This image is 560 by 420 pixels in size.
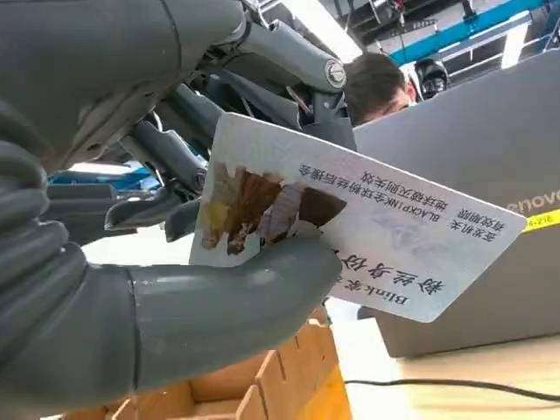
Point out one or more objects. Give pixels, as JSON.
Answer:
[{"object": "white printed card", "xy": [353, 220]}]

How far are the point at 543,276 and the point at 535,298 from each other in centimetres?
2.4

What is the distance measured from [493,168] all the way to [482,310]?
13.9cm

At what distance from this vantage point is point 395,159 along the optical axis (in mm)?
357

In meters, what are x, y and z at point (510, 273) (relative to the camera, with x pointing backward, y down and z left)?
(-0.333, 0.060, -0.218)

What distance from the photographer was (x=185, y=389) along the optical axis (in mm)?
296

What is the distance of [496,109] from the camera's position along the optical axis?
0.317 metres

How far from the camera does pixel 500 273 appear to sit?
336mm

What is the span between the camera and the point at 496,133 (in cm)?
32.0

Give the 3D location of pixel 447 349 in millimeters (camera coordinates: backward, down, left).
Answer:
(-372, 146, -174)

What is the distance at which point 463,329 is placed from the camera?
360 millimetres

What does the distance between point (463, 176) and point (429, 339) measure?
0.173 m

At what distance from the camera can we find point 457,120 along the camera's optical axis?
0.331 meters

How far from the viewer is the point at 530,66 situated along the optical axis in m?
0.303

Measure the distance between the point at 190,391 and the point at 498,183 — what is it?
0.318m
